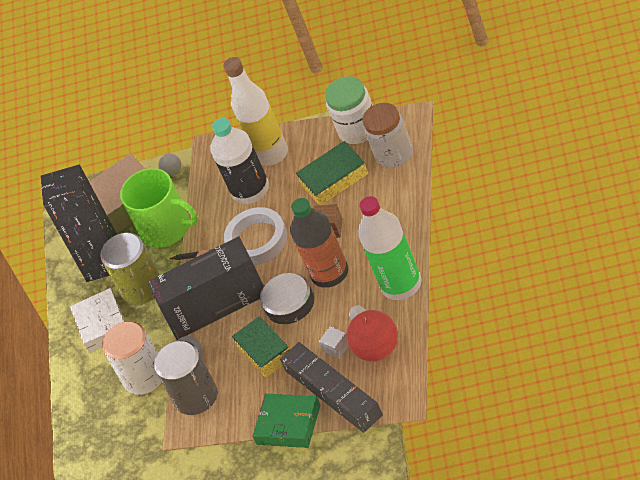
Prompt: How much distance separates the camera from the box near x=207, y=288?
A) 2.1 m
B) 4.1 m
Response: B)

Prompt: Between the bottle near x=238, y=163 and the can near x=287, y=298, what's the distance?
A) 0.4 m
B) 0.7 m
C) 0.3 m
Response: C)

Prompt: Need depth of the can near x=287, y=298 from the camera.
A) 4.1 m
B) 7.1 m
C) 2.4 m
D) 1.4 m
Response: A)

